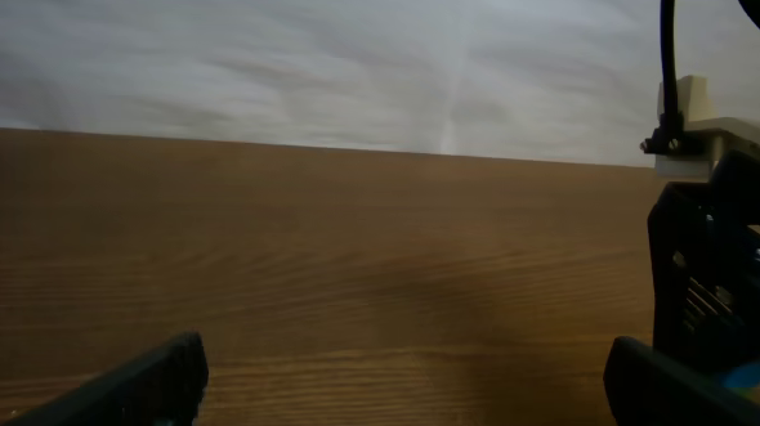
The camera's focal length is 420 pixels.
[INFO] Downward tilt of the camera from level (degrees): 31
